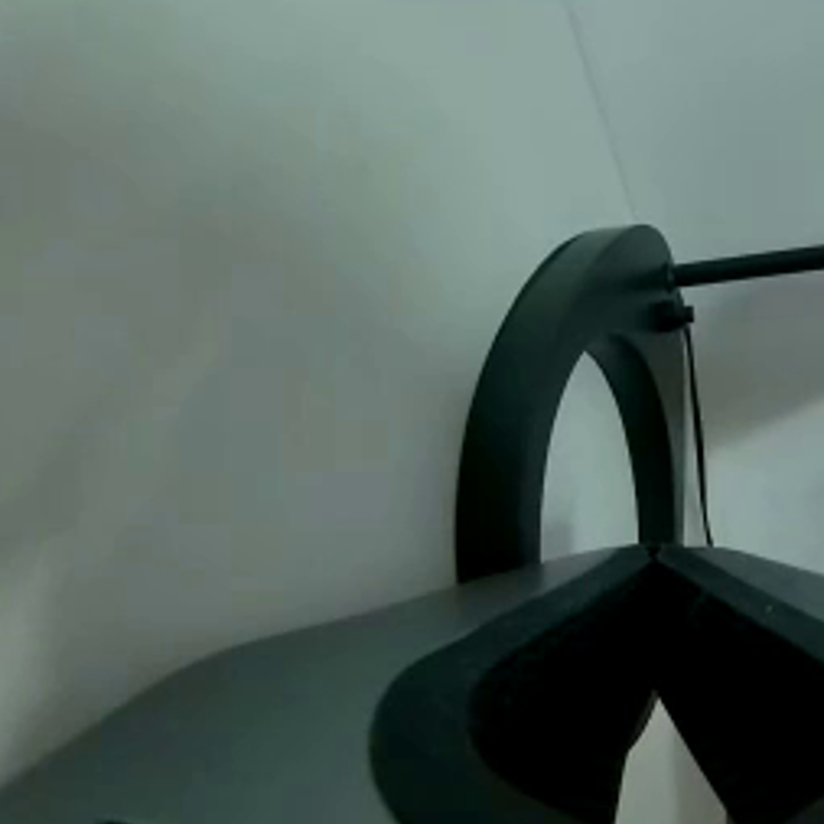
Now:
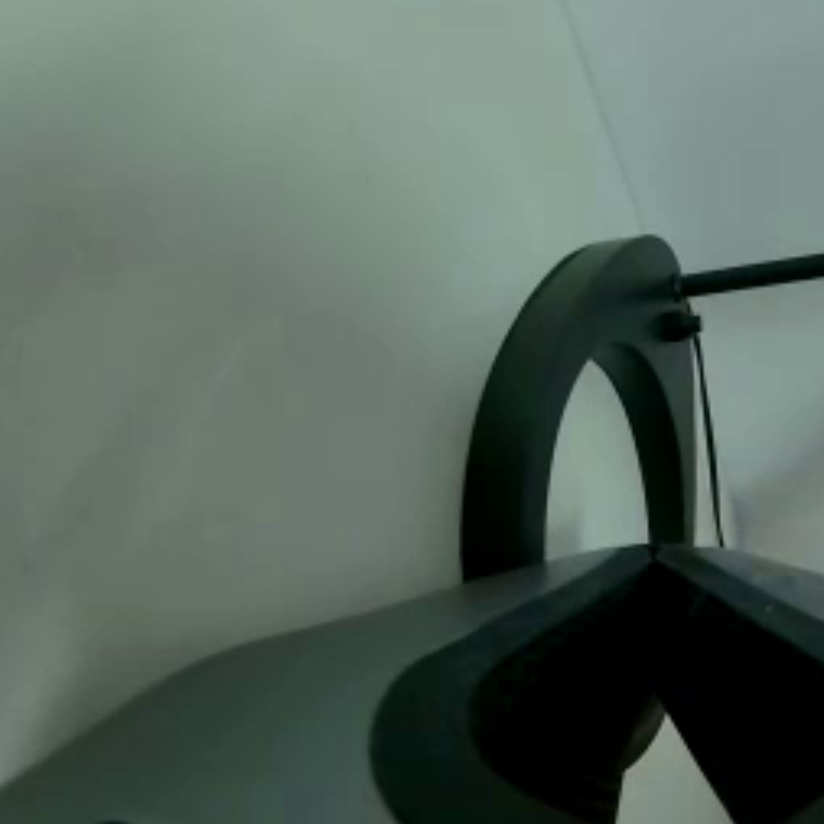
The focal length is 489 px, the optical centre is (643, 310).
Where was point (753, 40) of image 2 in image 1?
[753, 29]
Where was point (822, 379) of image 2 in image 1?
[810, 372]
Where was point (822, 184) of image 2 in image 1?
[817, 176]
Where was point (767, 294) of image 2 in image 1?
[758, 285]
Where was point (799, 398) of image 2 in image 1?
[787, 391]
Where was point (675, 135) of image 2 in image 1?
[670, 123]
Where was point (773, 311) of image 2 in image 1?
[760, 301]
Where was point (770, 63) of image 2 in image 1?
[768, 53]
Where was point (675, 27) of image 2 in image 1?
[674, 13]
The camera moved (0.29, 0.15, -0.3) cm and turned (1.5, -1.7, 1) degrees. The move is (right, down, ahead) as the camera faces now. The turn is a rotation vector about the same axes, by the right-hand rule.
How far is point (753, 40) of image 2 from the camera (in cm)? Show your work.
Match in image 1: (753, 29)
Lens distortion: too large to triangulate
Depth by eye ~ 21.3 cm
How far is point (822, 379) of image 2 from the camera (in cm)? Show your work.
Match in image 1: (810, 372)
Lens distortion: small
Without the rotation = (810, 372) rotated by (-1.5, 1.7, -1) degrees = (828, 383)
Disparity in x = 828 - 822 = 6 px, too small to triangulate
Depth by eye ~ 33.7 cm
